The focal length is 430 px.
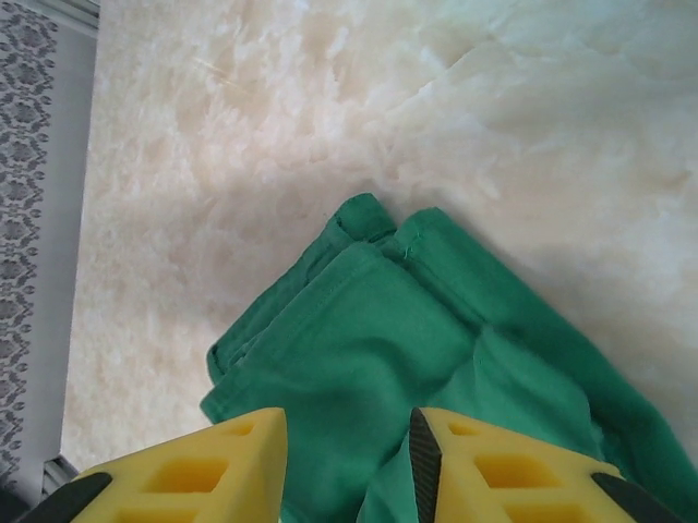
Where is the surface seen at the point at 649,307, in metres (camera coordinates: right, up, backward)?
(0.136, -0.019, -0.193)

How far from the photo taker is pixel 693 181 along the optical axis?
0.186 metres

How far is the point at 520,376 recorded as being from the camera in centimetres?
20.0

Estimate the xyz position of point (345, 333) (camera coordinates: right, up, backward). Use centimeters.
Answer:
(-0.2, -4.2, -26.8)

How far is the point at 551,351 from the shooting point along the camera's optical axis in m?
0.207

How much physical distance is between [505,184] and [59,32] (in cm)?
77.8

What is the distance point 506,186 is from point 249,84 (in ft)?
0.886

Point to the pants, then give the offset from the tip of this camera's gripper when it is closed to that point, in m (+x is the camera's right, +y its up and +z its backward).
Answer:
[360,349], offset (0.006, -0.016, -0.172)

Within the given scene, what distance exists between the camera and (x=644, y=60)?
20.0cm

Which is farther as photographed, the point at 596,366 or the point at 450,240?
the point at 450,240

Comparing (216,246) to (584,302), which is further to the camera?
(216,246)

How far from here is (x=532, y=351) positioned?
0.207 metres

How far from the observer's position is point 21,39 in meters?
0.642

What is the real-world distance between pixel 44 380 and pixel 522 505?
81.7 cm

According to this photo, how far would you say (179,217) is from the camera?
462mm

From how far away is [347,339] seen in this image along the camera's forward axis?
0.268 m

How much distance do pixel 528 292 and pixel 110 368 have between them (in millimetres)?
529

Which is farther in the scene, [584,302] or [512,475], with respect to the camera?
[584,302]
